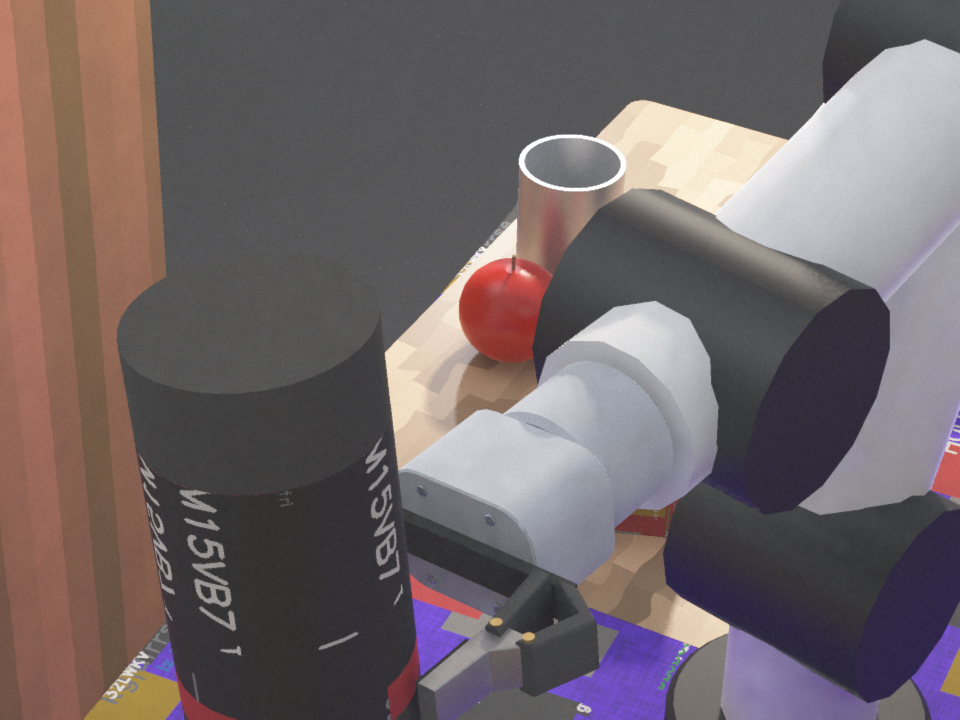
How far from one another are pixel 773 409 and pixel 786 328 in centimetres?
3.4

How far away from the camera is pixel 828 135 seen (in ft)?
3.627

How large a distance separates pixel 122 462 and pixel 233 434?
51.94 inches

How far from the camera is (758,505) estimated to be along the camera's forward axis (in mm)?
1059

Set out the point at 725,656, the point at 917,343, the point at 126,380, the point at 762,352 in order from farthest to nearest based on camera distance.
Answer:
1. the point at 725,656
2. the point at 917,343
3. the point at 762,352
4. the point at 126,380

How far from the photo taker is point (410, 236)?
3.092 meters

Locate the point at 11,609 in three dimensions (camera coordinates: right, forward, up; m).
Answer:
(-0.370, 2.004, -0.197)

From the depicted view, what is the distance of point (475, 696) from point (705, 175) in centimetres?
92.6

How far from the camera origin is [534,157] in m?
1.644

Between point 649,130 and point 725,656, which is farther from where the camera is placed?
point 649,130

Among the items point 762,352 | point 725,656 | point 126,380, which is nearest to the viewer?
point 126,380

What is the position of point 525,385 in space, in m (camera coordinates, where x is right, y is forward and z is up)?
(0.029, 1.591, -0.016)

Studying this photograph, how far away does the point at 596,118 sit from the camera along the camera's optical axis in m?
3.329

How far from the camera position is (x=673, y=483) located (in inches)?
41.06

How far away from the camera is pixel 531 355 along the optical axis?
1.591 metres

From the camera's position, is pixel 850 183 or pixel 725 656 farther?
pixel 725 656

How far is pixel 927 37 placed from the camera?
1.131m

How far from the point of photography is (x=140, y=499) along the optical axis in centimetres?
216.6

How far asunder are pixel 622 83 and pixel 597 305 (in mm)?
2369

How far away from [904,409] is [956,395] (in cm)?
3.0

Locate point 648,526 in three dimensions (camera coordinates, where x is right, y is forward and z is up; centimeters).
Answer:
(9.8, 147.1, -9.7)

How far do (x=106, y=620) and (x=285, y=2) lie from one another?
1.578 meters

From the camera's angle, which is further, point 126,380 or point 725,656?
point 725,656
